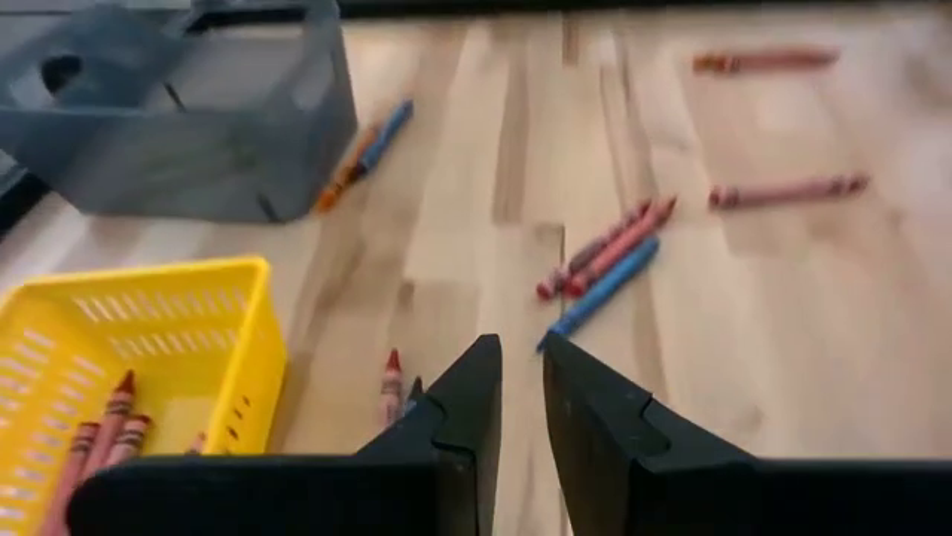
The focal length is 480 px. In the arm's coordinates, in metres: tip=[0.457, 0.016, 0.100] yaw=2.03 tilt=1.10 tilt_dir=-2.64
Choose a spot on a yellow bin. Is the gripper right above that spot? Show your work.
Yellow bin: at (176, 322)
Spot straight below the gripper: (528, 503)
Error right in the image ≈ -0.156 m
Error up in the image ≈ 0.071 m
Image right, in the arm's axes = (cos(yaw), sin(yaw)) = (cos(2.03), sin(2.03)) = (-0.443, 0.896)
Image up, in the arm's axes = (-sin(yaw), cos(yaw)) = (-0.896, -0.443)
Move = error right × image right + error up × image up = -0.156 × (-0.443, 0.896) + 0.071 × (-0.896, -0.443) = (0.005, -0.171) m
Target = tip + move = (0.457, 0.016) + (0.005, -0.171) = (0.462, -0.155) m
Distance to move = √(0.005² + (-0.171)²) = 0.171 m
Lined up (within 0.02 m)? 0.171 ≥ 0.02, so no
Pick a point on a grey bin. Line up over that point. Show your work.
Grey bin: at (226, 158)
Spot straight below the gripper: (528, 503)
Error right in the image ≈ -0.151 m
Error up in the image ≈ 0.161 m
Image right, in the arm's axes = (cos(yaw), sin(yaw)) = (cos(2.03), sin(2.03)) = (-0.443, 0.896)
Image up, in the arm's axes = (-sin(yaw), cos(yaw)) = (-0.896, -0.443)
Move = error right × image right + error up × image up = -0.151 × (-0.443, 0.896) + 0.161 × (-0.896, -0.443) = (-0.077, -0.207) m
Target = tip + move = (0.457, 0.016) + (-0.077, -0.207) = (0.380, -0.191) m
Distance to move = √((-0.077)² + (-0.207)²) = 0.221 m
Lined up already (within 0.02 m)? 0.221 ≥ 0.02, so no
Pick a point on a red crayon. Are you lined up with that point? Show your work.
Red crayon: at (729, 198)
Spot straight below the gripper: (528, 503)
Error right in the image ≈ 0.126 m
Error up in the image ≈ 0.158 m
Image right, in the arm's axes = (cos(yaw), sin(yaw)) = (cos(2.03), sin(2.03)) = (-0.443, 0.896)
Image up, in the arm's axes = (-sin(yaw), cos(yaw)) = (-0.896, -0.443)
Move = error right × image right + error up × image up = 0.126 × (-0.443, 0.896) + 0.158 × (-0.896, -0.443) = (-0.197, 0.043) m
Target = tip + move = (0.457, 0.016) + (-0.197, 0.043) = (0.260, 0.059) m
Distance to move = √((-0.197)² + 0.043²) = 0.202 m
Lined up (within 0.02 m)? 0.202 ≥ 0.02, so no
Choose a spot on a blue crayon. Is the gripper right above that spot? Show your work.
Blue crayon: at (402, 113)
Spot straight below the gripper: (528, 503)
Error right in the image ≈ -0.075 m
Error up in the image ≈ 0.266 m
Image right, in the arm's axes = (cos(yaw), sin(yaw)) = (cos(2.03), sin(2.03)) = (-0.443, 0.896)
Image up, in the arm's axes = (-sin(yaw), cos(yaw)) = (-0.896, -0.443)
Move = error right × image right + error up × image up = -0.075 × (-0.443, 0.896) + 0.266 × (-0.896, -0.443) = (-0.205, -0.185) m
Target = tip + move = (0.457, 0.016) + (-0.205, -0.185) = (0.252, -0.169) m
Distance to move = √((-0.205)² + (-0.185)²) = 0.276 m
Lined up (within 0.02 m)? 0.276 ≥ 0.02, so no
